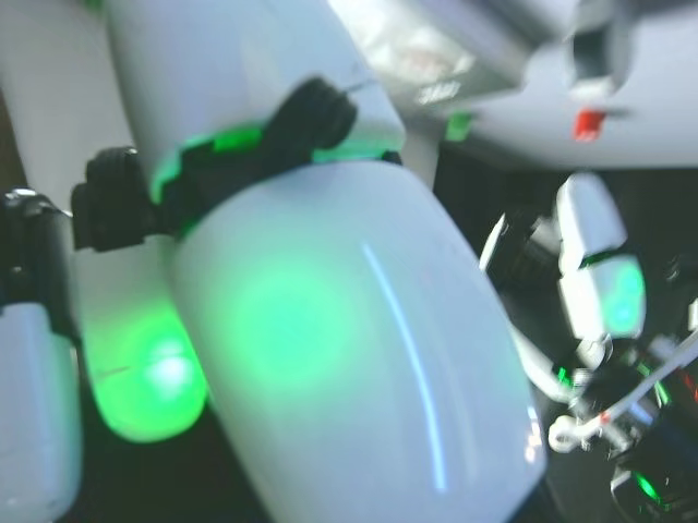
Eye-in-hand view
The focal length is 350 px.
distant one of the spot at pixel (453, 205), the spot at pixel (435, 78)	The spot at pixel (453, 205).
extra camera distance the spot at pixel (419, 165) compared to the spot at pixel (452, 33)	39.4 cm.
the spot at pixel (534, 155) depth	68.9 cm.
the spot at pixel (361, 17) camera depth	29.3 cm.
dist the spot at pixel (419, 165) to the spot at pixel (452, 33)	39.7 cm.
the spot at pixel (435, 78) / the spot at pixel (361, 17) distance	12.6 cm.
